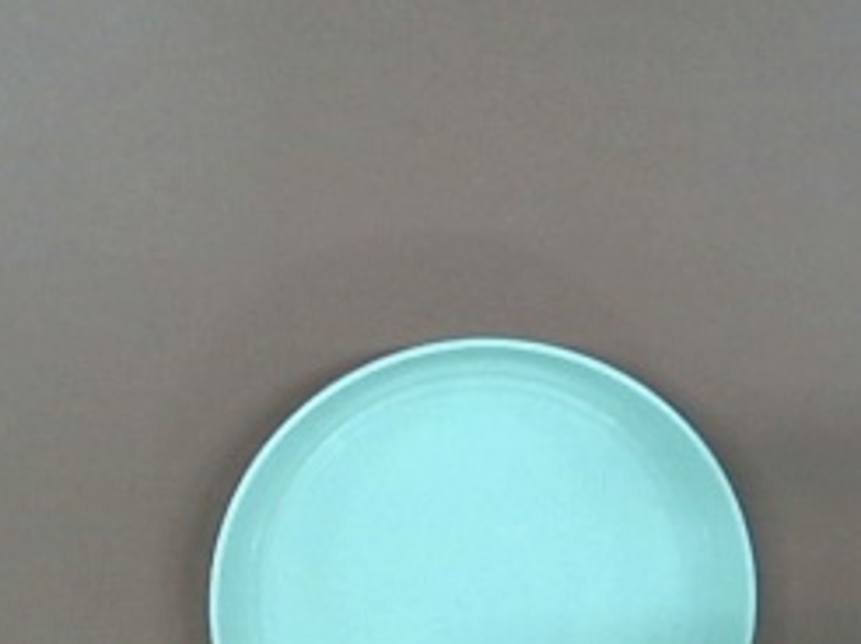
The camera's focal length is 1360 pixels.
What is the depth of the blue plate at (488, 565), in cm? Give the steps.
True size ≈ 19.8 cm
Opposite edges: (211, 602), (754, 602)
Size in the image = 754 − 211 = 543 px
Distance from the camera = focal length × true size ÷ size in the image = 1360 × 19.8 ÷ 543 = 49.6 cm
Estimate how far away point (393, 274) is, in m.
0.488
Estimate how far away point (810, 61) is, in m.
0.480
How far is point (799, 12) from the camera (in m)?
0.476
